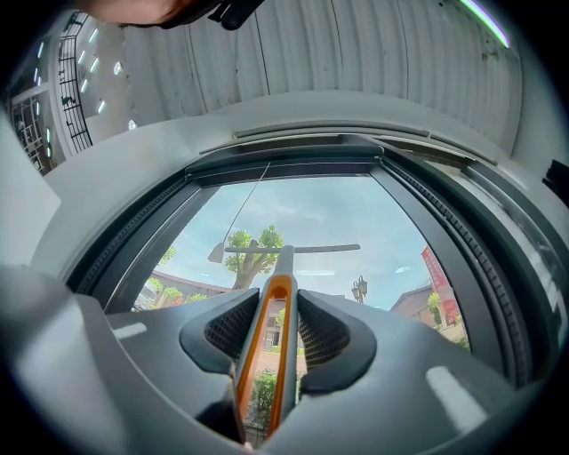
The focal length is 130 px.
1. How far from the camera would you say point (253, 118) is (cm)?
100.2 centimeters from the camera.
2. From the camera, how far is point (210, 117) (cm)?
It's about 69.4 centimeters away.
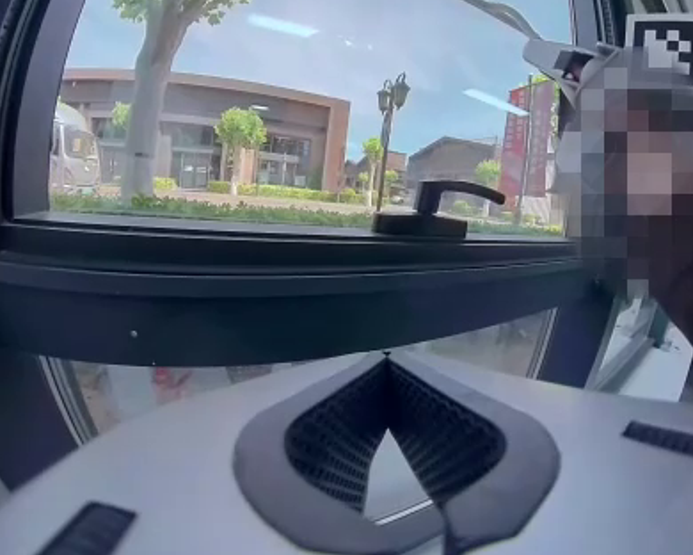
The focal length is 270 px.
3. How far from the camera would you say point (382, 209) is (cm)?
28.6 centimeters from the camera.
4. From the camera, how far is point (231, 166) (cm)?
It's about 22.9 centimeters away.
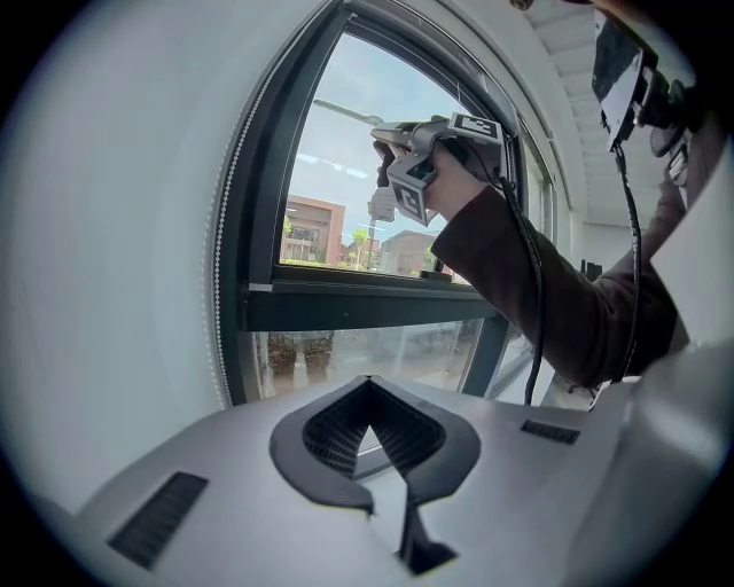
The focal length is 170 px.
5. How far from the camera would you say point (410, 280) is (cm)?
37.7 centimeters from the camera.
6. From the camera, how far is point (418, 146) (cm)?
It's about 16.3 centimeters away.
